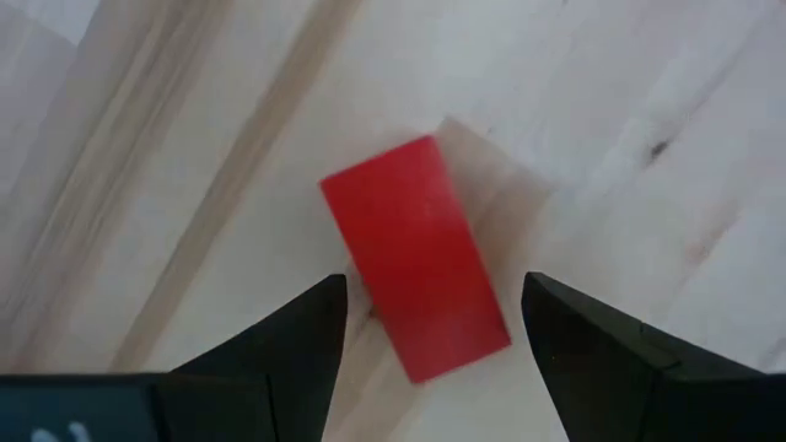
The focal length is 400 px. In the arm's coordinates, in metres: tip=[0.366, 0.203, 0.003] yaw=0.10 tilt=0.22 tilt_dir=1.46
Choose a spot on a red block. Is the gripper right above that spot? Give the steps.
Red block: pixel (415, 257)
Spot straight below the gripper: (437, 291)
Error right in the picture ≈ -0.007 m
Error up in the picture ≈ 0.013 m
Picture right, in the arm's axes = (cos(yaw), sin(yaw)) = (cos(0.10), sin(0.10)) = (0.995, 0.100)
Picture up, in the arm's axes = (-sin(yaw), cos(yaw)) = (-0.100, 0.995)
Move = error right · picture right + error up · picture up = -0.007 · (0.995, 0.100) + 0.013 · (-0.100, 0.995) = (-0.008, 0.012) m
Target = tip + move = (0.366, 0.203) + (-0.008, 0.012) = (0.358, 0.215) m
Distance to move = √((-0.008)² + 0.012²) = 0.014 m
Lined up (within 0.02 m)? 0.014 < 0.02, so yes
